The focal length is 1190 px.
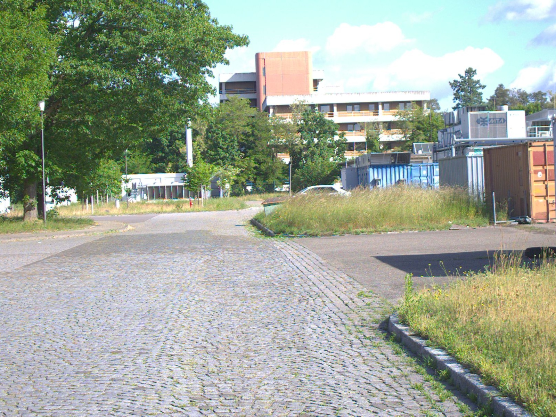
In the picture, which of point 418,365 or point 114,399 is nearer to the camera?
point 114,399

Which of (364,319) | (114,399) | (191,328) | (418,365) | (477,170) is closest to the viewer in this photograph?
(114,399)

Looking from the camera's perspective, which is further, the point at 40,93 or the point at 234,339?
the point at 40,93

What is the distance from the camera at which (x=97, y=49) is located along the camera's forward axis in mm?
52683

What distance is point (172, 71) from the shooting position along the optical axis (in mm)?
53773

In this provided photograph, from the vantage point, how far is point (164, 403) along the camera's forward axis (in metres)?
8.34

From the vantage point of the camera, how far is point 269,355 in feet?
36.1

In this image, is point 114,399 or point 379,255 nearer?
point 114,399

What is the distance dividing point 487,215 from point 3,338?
2778 centimetres

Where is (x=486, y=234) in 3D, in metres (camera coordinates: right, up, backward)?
(5.55, -0.68, -31.84)

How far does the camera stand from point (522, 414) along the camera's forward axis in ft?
24.9

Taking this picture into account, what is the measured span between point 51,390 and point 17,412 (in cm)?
88

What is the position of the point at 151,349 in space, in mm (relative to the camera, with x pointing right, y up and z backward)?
(-1189, -1313, -11177)

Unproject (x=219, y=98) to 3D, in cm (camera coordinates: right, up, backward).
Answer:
(-261, 486, -5279)

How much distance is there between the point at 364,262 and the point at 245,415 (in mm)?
15286

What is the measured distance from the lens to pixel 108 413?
26.3 feet

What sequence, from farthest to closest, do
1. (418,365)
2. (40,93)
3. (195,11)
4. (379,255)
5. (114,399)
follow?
(195,11), (40,93), (379,255), (418,365), (114,399)

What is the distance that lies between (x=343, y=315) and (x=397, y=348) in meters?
2.95

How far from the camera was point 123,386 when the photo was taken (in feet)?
29.7

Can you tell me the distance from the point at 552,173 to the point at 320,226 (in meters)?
7.44

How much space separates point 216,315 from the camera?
14.4 metres

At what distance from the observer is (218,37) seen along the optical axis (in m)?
49.6

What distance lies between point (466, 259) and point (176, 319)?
10.0m
